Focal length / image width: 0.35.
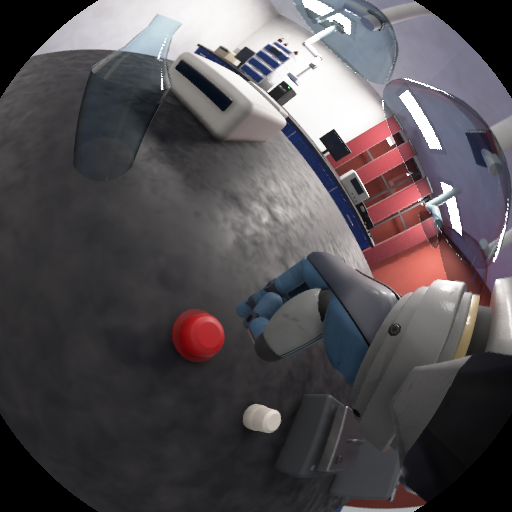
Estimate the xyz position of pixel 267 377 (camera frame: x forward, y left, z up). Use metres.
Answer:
(0.250, -0.019, -0.198)

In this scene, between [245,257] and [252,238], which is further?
[252,238]

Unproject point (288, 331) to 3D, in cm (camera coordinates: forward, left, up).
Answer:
(7.7, -1.5, -3.4)

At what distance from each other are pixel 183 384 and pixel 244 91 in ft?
2.039

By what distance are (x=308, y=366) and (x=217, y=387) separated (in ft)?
0.741

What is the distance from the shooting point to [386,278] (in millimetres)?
4166

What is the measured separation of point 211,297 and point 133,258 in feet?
0.388

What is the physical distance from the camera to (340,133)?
3.549 meters

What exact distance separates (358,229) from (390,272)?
8.408 feet

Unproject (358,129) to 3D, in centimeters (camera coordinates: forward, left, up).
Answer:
(328.1, -259.4, 320.1)

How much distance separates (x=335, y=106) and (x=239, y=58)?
2.604m

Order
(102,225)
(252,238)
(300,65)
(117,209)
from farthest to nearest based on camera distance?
(300,65), (252,238), (117,209), (102,225)

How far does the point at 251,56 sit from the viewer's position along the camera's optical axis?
2012 mm

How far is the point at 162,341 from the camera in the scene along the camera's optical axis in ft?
0.564

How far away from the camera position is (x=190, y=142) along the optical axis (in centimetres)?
34.3

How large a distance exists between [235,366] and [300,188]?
73.9cm

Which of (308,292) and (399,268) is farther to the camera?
(399,268)

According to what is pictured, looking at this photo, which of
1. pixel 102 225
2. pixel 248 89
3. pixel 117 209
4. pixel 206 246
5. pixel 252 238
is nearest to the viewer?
pixel 102 225

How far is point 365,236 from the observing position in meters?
2.936

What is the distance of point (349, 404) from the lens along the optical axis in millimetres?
392

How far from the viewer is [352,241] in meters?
1.208

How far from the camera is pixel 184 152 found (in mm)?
317
